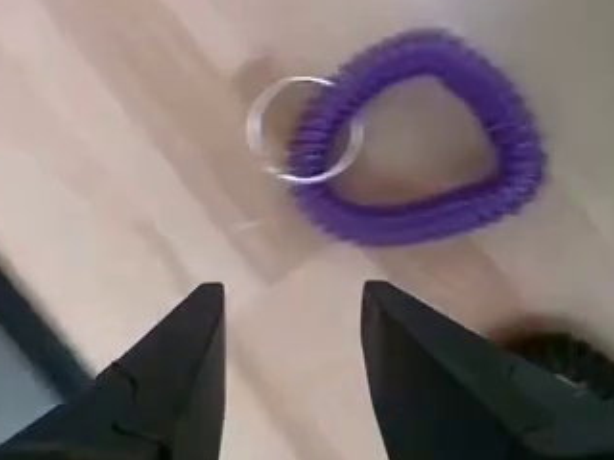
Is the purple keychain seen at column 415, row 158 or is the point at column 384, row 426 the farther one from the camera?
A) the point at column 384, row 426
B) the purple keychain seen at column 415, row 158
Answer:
B
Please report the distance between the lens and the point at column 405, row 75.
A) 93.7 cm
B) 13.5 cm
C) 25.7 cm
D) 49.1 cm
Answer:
B
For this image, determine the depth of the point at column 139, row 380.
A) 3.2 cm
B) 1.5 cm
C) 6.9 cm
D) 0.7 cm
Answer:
C
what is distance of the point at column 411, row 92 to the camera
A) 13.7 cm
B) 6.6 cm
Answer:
A
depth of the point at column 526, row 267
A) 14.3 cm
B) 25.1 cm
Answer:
A
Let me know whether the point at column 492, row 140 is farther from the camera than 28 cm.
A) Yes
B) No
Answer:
B
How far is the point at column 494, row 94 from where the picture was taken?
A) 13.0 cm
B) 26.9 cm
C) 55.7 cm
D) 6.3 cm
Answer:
A
